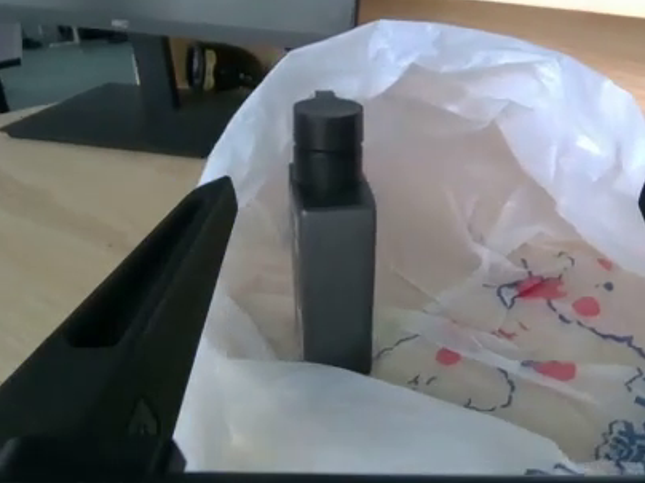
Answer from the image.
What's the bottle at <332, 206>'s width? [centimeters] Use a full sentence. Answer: In reality, the bottle at <332, 206> is 3.5 centimeters wide.
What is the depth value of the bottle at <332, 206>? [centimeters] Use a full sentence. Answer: The bottle at <332, 206> sits 22.3 centimeters from the camera.
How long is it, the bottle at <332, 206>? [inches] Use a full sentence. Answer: Along its longest axis, the bottle at <332, 206> measures 5.2 inches.
